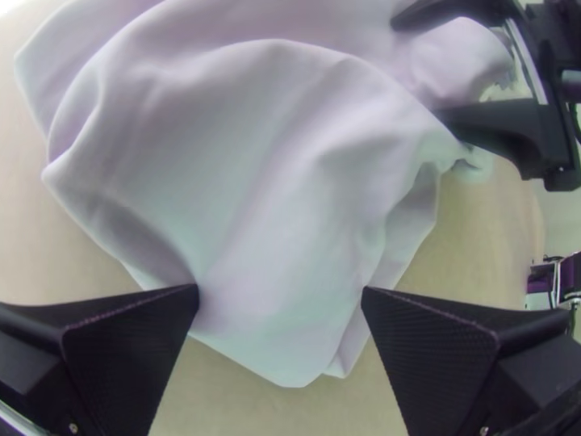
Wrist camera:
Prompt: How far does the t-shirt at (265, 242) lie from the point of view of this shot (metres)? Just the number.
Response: 0.099

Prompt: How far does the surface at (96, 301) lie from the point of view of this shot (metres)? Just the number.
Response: 0.057

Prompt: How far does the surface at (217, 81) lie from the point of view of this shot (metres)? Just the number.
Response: 0.091

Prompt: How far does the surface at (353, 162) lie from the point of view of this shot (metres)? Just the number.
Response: 0.098

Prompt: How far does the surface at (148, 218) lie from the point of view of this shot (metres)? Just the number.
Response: 0.094

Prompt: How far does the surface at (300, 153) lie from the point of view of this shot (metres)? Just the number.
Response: 0.099

